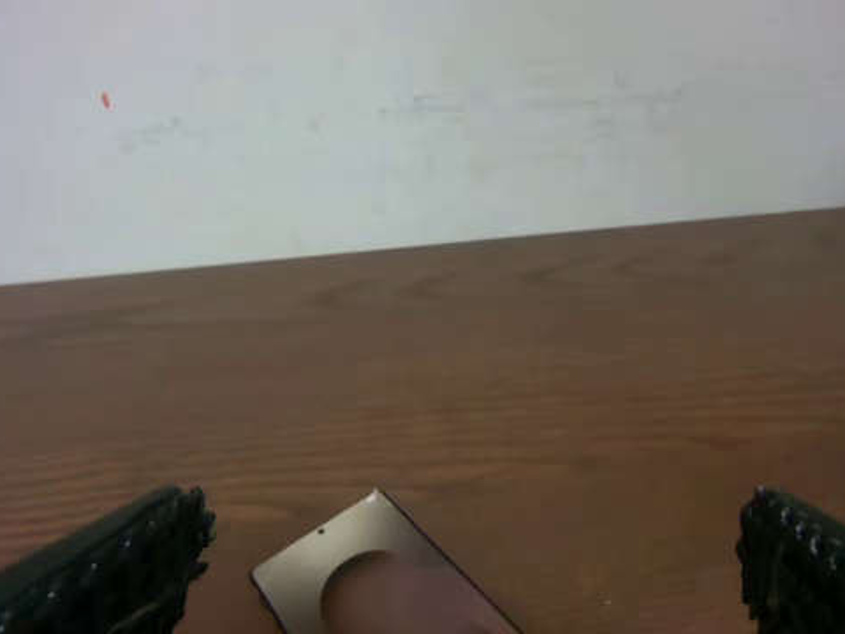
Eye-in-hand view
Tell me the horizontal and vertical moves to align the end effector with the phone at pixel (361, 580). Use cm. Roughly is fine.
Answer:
Shift 5 cm to the left and 16 cm down.
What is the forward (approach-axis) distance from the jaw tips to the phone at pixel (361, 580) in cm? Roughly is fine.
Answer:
Roughly 11 cm.
